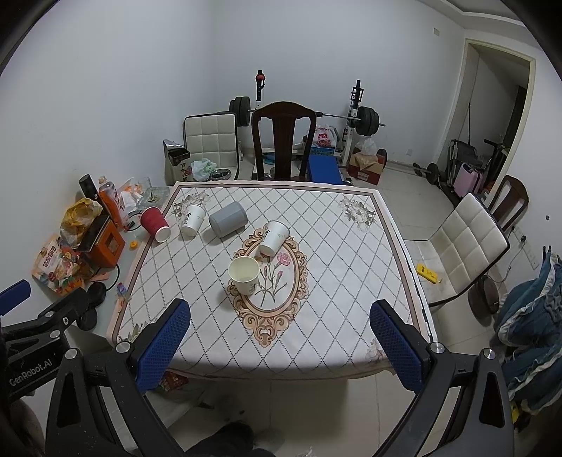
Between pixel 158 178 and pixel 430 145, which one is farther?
pixel 430 145

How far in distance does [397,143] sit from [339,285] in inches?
105.61

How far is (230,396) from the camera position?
872mm

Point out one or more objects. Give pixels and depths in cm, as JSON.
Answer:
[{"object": "upright cream paper cup", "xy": [243, 275], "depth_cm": 50.7}, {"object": "white paper cup", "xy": [274, 238], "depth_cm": 61.8}, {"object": "tabletop", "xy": [316, 316], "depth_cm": 52.0}, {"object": "red ribbed paper cup", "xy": [155, 223], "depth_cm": 62.7}, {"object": "oval floral medallion", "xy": [270, 285], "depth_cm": 58.0}, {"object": "grey cylindrical cup", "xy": [227, 220], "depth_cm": 64.4}]

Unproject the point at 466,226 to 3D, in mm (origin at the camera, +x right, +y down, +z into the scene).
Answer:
(998, -64, 837)

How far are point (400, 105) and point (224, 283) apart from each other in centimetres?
277.1

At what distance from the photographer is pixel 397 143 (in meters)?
2.382

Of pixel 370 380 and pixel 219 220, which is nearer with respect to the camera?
pixel 219 220

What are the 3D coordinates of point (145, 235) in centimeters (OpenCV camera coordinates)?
(-48.6, -1.3, 68.1)

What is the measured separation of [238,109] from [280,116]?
818mm

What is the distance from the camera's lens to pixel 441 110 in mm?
1890

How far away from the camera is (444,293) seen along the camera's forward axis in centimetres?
87.6

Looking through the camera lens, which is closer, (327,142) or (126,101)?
(126,101)

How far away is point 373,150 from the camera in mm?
2093

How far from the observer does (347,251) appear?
0.668m

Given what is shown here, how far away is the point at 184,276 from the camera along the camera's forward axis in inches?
22.89

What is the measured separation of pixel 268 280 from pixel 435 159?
3244mm

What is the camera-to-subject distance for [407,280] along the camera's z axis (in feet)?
1.945
